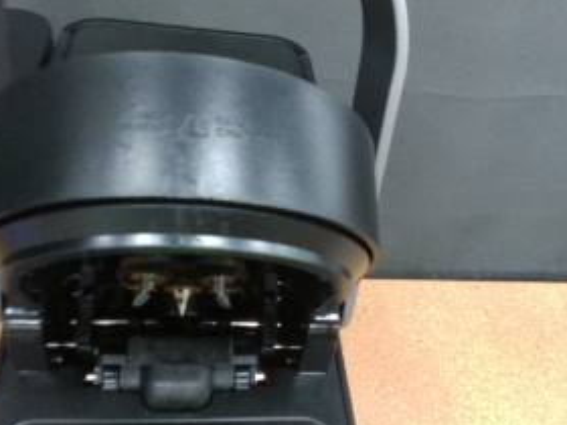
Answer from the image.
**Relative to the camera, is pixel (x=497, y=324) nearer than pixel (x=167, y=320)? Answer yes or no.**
No

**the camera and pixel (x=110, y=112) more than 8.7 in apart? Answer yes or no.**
No

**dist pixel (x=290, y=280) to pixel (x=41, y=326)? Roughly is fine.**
3 in

